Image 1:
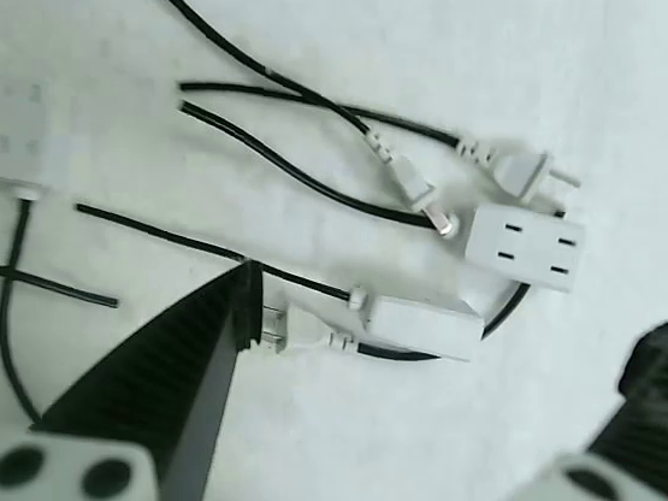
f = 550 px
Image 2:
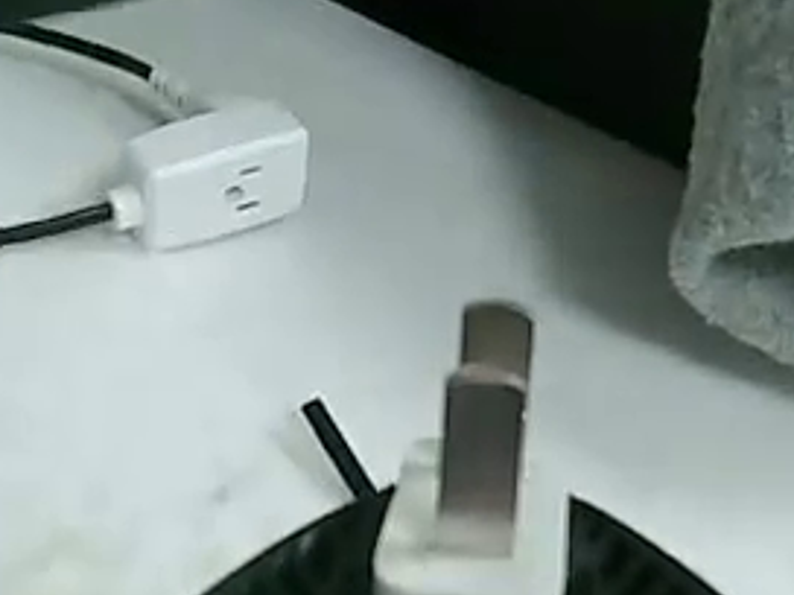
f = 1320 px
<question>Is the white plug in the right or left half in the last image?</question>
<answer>left</answer>
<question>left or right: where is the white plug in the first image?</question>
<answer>right</answer>
